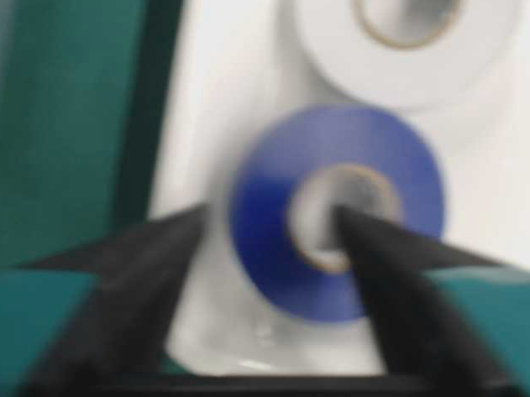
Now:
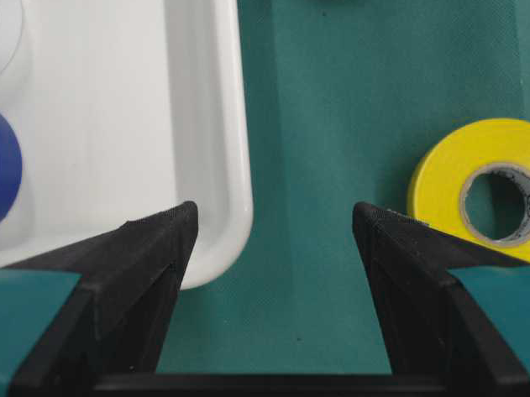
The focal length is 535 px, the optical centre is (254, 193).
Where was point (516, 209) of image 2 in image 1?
out of view
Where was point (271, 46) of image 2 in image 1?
out of view
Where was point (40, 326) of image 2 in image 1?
on the gripper
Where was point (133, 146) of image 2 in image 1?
out of view
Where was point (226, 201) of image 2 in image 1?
out of view
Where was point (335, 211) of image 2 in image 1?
out of view
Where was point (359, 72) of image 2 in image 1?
out of view
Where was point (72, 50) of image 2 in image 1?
out of view
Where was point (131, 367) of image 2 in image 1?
on the gripper
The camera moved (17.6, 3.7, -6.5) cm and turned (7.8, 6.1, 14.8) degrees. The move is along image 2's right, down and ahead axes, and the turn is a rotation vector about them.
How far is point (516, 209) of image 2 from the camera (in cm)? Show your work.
Same point in image 1: out of view, so can't triangulate
Depth by eye ≈ 24.1 cm
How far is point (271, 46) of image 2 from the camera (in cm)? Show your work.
Same point in image 1: out of view, so can't triangulate
Depth by eye ≈ 25.9 cm
